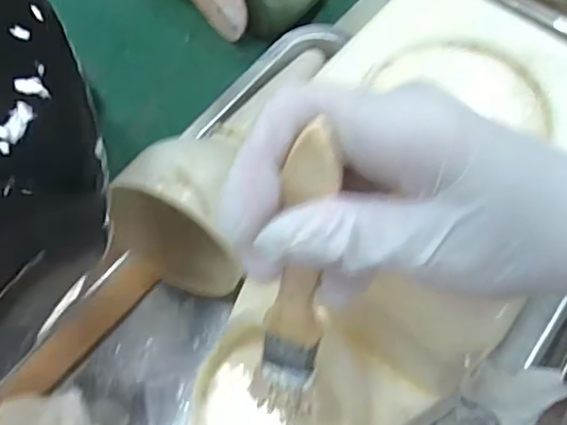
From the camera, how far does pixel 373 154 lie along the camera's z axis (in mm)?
168

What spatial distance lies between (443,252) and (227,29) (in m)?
0.41

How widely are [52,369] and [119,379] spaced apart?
1.53 inches

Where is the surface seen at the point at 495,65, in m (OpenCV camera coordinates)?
(0.096, -0.066, 0.257)

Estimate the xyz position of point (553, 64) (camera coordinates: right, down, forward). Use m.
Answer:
(0.121, -0.067, 0.254)

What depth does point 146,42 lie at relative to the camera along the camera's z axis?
1.830 feet

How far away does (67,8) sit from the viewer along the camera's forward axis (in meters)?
0.59

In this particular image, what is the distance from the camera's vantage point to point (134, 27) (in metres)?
0.57

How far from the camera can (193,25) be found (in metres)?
0.55

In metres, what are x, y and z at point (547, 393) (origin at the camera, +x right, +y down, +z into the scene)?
(0.143, 0.096, 0.329)

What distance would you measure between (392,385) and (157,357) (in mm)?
148

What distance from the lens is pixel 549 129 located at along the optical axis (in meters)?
0.24

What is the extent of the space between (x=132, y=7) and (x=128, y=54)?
0.198 ft

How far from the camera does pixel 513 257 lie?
169 millimetres

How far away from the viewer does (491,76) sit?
10.05 inches

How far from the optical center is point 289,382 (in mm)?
256
